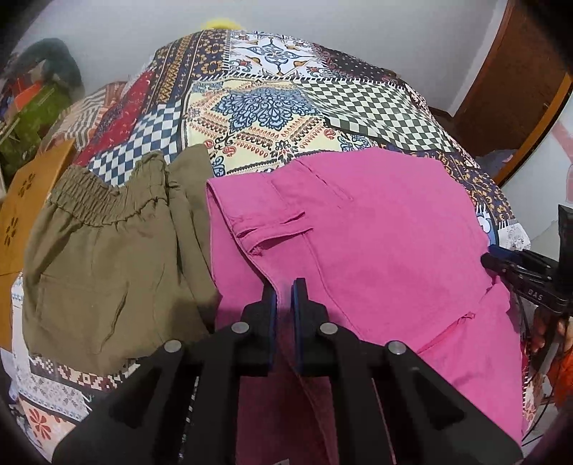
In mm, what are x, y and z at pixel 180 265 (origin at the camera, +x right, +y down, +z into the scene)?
(-58, 19, 109)

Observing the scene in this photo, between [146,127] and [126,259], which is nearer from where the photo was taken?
[126,259]

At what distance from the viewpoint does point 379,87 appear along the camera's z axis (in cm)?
34.2

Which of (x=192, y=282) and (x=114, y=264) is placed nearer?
(x=192, y=282)

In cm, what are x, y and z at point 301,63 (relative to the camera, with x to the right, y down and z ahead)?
(2.9, -34.1, 35.3)

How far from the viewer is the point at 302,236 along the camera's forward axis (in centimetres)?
13.9

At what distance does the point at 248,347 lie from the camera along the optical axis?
0.232 feet

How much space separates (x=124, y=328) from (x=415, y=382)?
0.481ft

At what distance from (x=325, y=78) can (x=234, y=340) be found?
0.44 metres

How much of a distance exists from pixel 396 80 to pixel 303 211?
18.33 inches

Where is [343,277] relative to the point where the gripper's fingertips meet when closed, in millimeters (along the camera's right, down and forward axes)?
(35, -6, 1)

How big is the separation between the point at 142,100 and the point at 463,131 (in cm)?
230.3

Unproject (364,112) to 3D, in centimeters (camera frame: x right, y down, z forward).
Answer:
(12.6, -19.4, 30.6)

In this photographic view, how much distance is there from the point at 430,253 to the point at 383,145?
0.16 m

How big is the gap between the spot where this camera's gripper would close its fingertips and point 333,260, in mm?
33

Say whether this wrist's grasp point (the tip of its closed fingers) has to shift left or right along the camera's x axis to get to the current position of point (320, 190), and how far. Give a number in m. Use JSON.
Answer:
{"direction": "right", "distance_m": 0.024}

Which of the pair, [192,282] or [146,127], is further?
[146,127]

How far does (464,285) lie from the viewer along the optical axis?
0.494 feet

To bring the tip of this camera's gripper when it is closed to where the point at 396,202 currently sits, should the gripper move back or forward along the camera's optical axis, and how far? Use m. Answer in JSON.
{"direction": "forward", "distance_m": 0.045}

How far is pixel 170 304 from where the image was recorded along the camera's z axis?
0.09 m

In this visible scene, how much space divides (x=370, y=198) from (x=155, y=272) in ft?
0.53

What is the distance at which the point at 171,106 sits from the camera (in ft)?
0.81

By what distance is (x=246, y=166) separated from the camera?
7.99 inches

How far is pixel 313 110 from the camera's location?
0.23 metres

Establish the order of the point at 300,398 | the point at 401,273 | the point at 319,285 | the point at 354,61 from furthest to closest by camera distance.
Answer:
the point at 354,61, the point at 401,273, the point at 319,285, the point at 300,398

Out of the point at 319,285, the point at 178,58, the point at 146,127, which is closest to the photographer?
the point at 319,285

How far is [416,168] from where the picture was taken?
227 mm
